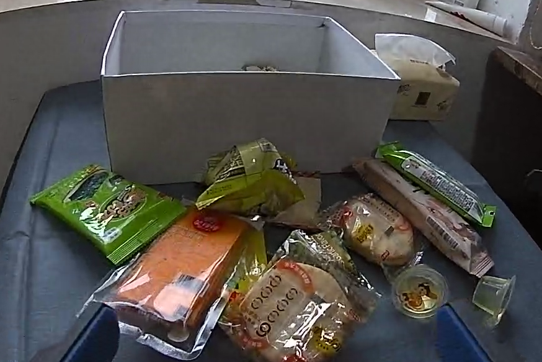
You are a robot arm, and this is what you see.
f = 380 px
Input: I'm about to grab the yellow-green snack packet at (249, 180). How wide is it, in inches?
Output: 2.3in
Input: How long do you think the yellow-green snack packet at (249, 180) is, in inches?
Output: 3.3in
Input: How far away from the viewer does the green packet at (118, 213) sit, in inches?
Output: 11.3in
